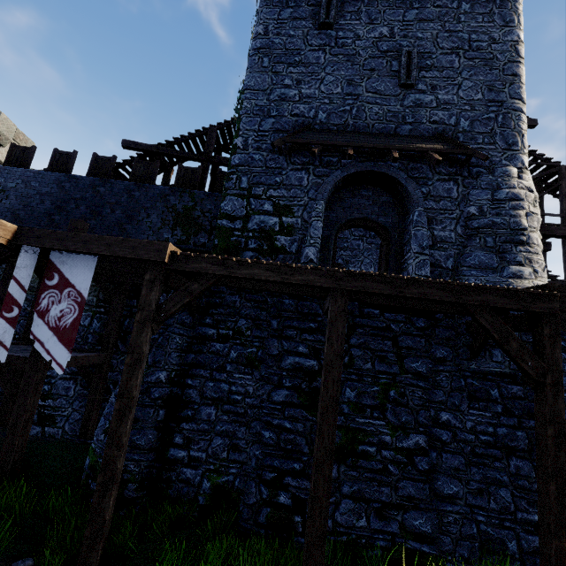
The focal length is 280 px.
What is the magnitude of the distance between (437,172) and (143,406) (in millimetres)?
10955

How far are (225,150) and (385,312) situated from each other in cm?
1247

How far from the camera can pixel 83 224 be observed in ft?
27.8

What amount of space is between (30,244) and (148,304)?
10.3 ft

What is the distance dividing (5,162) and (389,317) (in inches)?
709

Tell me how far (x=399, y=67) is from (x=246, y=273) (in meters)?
9.77

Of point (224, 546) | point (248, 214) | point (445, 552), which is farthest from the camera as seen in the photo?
point (248, 214)

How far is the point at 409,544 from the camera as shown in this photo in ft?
20.5

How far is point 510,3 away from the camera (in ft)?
33.5

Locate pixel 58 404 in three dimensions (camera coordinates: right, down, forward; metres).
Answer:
(-8.52, 4.62, 10.75)

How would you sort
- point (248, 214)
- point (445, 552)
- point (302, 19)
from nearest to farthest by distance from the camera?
point (445, 552) → point (248, 214) → point (302, 19)

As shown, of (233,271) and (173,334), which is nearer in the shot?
(233,271)

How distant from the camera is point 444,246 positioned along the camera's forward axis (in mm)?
8617

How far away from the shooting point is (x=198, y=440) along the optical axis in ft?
23.1

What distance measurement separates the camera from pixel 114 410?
5551mm

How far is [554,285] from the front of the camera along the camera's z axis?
5.41 m

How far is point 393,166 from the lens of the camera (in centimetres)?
929

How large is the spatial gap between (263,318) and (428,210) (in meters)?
6.15

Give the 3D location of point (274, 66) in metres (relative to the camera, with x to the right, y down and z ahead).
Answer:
(-0.31, -8.02, 10.49)

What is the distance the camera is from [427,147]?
8773mm

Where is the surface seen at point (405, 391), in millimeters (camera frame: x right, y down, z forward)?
(3195, 2826, 7383)

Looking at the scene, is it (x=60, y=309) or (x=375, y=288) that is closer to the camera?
(x=375, y=288)

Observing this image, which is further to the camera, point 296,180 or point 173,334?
point 296,180
